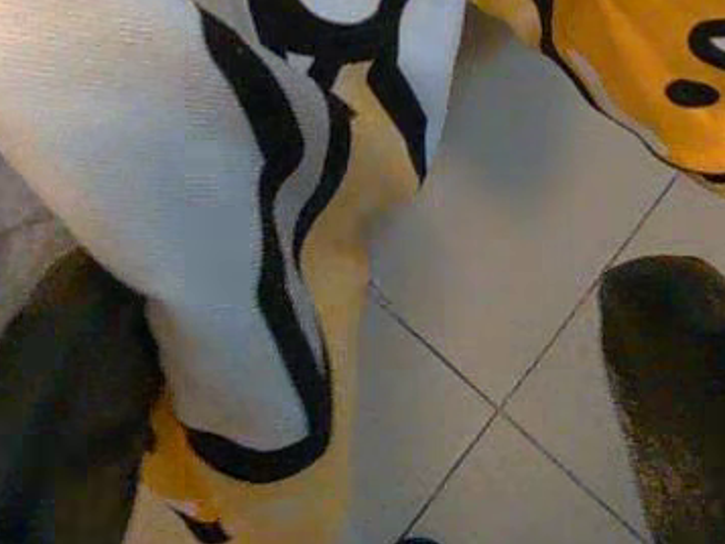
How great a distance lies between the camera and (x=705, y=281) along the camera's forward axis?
0.091 m

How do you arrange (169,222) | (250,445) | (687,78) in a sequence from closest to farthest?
(169,222), (250,445), (687,78)

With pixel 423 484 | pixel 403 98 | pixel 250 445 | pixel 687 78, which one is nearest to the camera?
pixel 250 445

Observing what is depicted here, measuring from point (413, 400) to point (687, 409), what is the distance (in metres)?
0.554

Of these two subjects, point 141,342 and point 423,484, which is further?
point 423,484

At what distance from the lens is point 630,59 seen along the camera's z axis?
0.200m

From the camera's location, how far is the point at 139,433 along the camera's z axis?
0.289ft

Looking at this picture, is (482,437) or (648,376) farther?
(482,437)

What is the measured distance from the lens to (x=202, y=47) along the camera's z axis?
70mm

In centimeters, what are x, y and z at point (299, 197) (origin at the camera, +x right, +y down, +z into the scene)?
(-0.7, -0.9, 9.7)

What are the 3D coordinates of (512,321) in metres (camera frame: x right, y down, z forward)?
(0.115, 0.038, 0.653)

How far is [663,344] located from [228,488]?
5.6 centimetres

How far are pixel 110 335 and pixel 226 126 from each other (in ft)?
0.073

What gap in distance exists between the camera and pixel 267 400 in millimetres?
96

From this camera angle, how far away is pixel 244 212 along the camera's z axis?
0.079m

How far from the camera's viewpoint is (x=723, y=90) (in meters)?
0.197

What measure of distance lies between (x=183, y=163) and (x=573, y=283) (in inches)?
24.51

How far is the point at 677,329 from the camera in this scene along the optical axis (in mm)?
86

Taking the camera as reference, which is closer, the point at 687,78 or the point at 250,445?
the point at 250,445

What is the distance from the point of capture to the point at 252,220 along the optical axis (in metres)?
0.080

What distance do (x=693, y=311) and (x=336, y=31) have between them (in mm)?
59

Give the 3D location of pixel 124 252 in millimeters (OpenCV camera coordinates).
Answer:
(-21, -2, 74)
